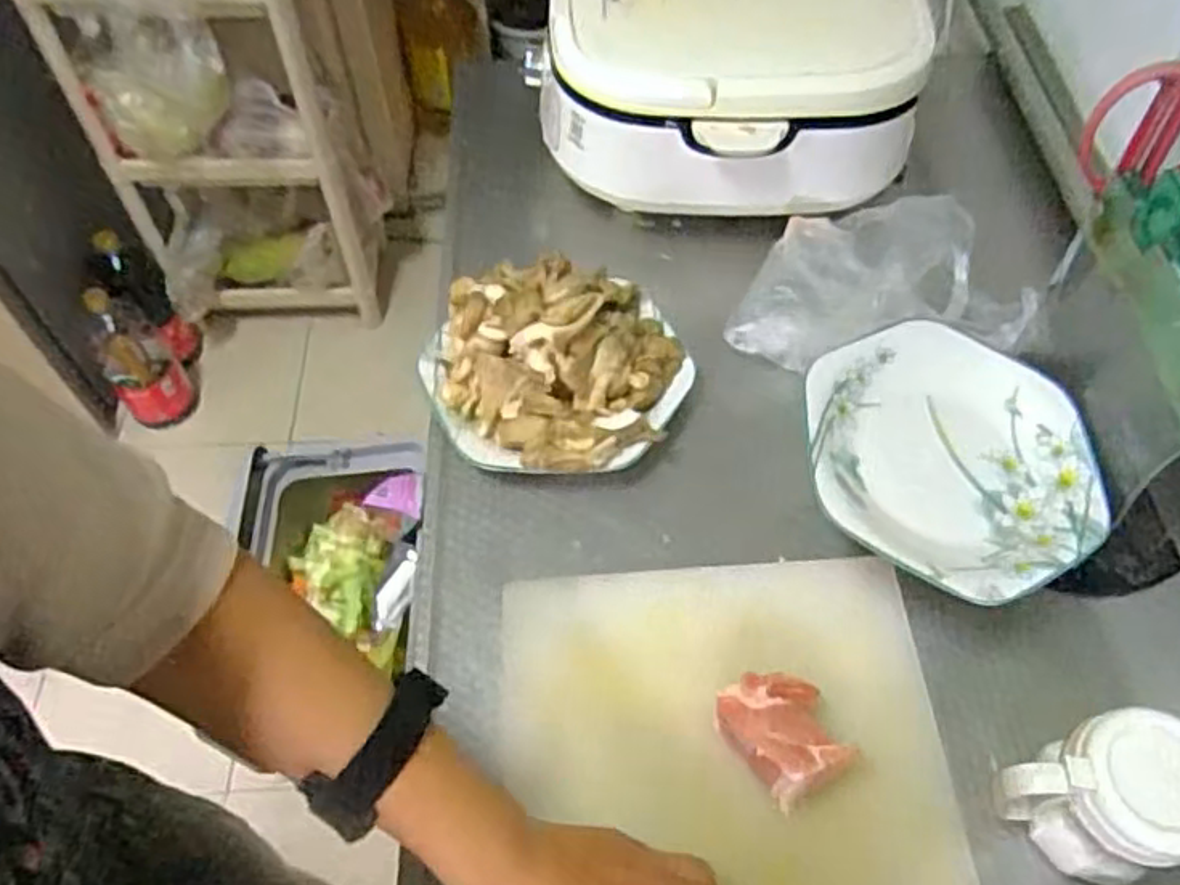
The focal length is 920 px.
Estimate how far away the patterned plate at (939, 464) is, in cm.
62.0
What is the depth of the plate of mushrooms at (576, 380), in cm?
70.3
